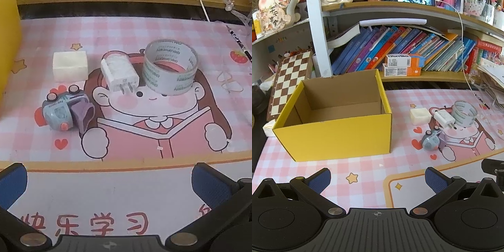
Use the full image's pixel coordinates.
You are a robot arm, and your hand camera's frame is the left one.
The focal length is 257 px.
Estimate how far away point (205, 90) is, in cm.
37.9
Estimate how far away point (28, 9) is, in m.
0.593
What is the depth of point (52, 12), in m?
0.573
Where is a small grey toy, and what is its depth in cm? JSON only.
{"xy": [66, 112], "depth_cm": 30.6}
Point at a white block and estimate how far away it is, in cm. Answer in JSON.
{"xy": [70, 66], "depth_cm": 37.0}
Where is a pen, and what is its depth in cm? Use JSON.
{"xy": [240, 43], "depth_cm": 46.1}
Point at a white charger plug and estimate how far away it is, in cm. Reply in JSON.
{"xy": [119, 74], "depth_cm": 36.1}
